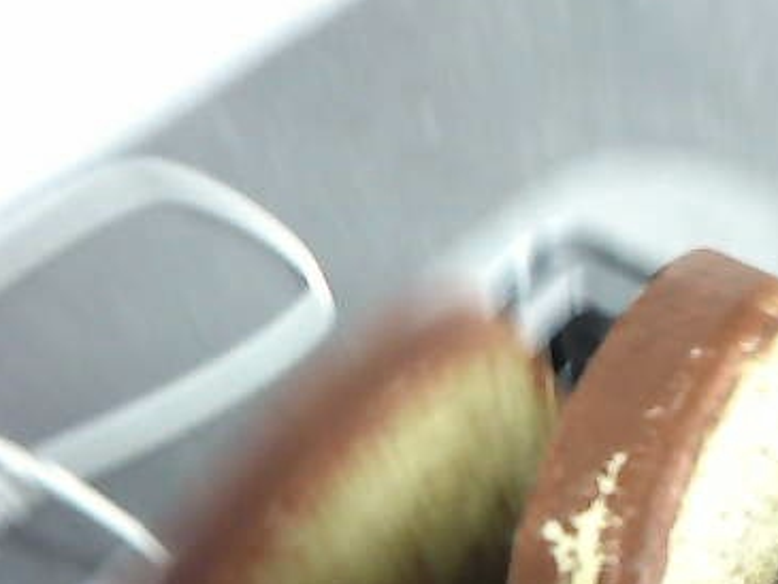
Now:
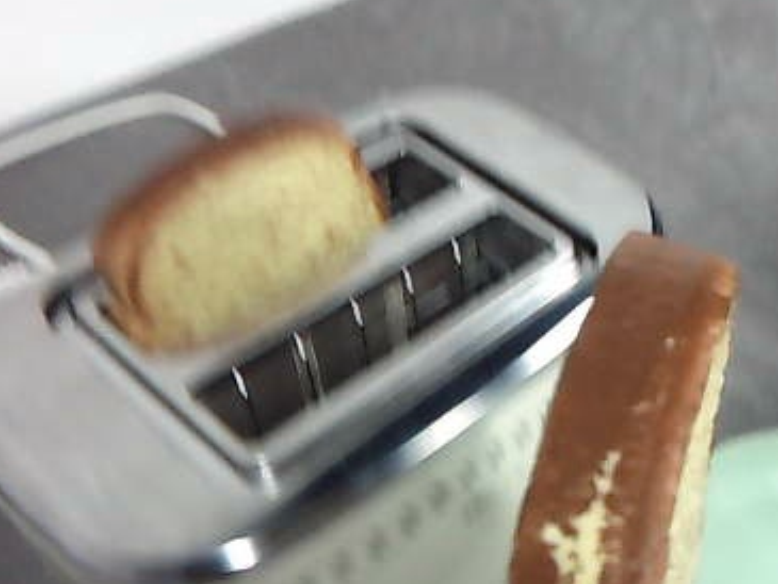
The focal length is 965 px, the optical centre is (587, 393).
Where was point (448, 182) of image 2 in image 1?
hidden
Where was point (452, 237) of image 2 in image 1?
hidden
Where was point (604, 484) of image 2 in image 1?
moved
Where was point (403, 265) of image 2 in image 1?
hidden
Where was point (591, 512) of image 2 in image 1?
moved
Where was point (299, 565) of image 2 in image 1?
out of view
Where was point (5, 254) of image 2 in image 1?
out of view
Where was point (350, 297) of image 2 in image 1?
out of view
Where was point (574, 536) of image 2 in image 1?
moved
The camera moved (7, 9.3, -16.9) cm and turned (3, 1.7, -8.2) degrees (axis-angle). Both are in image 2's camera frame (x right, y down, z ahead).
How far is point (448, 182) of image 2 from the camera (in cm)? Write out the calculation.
Same point in image 1: hidden, so can't triangulate
Estimated depth: about 39.8 cm
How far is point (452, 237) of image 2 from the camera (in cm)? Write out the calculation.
Same point in image 1: hidden, so can't triangulate
Estimated depth: about 37.9 cm
